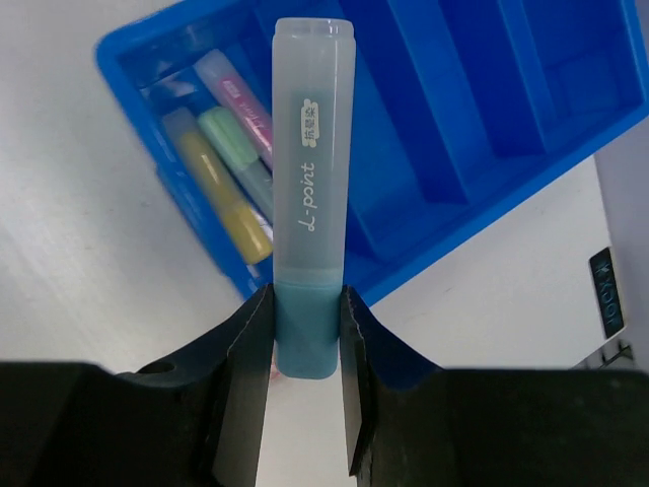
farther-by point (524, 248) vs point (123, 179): 13 cm.
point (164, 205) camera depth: 28 cm.
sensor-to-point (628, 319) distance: 47 cm.
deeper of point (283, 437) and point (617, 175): Point (617, 175).
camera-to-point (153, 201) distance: 28 cm.
